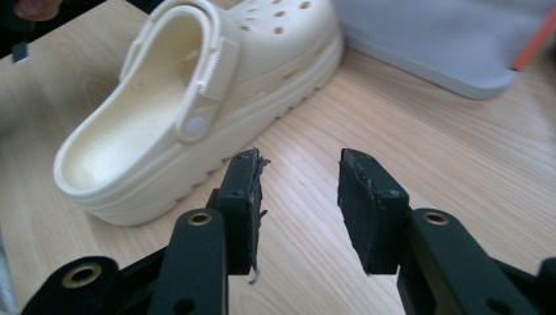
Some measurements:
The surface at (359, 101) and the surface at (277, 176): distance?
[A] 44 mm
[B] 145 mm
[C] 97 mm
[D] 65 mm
C
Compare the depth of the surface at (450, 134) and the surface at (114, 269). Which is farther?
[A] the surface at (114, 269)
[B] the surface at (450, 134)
B
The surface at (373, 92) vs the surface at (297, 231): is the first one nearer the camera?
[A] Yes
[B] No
B
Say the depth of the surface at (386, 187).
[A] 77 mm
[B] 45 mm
A
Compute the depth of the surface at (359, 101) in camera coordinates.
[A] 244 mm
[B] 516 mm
A
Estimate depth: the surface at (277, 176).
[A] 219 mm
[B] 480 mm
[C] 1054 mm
A
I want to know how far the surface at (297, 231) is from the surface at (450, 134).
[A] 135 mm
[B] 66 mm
A
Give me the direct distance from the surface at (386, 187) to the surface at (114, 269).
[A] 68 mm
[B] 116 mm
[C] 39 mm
A
